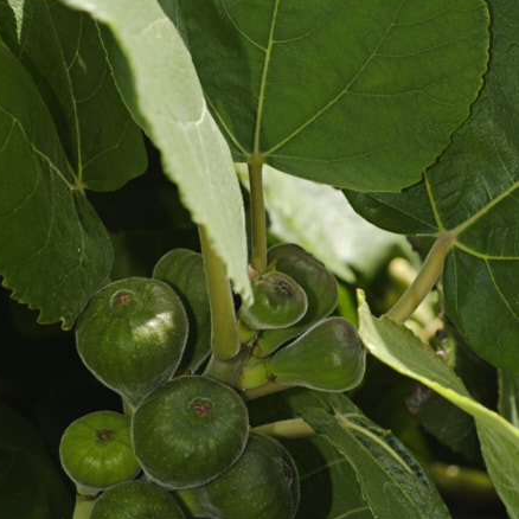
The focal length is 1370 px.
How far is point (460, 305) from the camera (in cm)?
57.0
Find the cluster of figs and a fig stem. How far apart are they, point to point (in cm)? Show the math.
Cluster of figs: pixel (196, 408), depth ~ 47.0 cm
Fig stem: pixel (219, 302), depth ~ 47.5 cm
Gap in the image plane ~ 3.7 cm
Depth gap = 47.5 - 47.0 = 0.5 cm
Total distance = sqrt(gap in the image plane**2 + depth gap**2) = sqrt(3.7**2 + 0.5**2) = 3.7 cm
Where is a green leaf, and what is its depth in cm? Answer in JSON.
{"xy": [71, 82], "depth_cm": 50.9}
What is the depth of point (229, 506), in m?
0.488
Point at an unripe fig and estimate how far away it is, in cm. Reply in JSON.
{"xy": [133, 335], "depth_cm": 47.5}
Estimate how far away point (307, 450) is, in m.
0.610
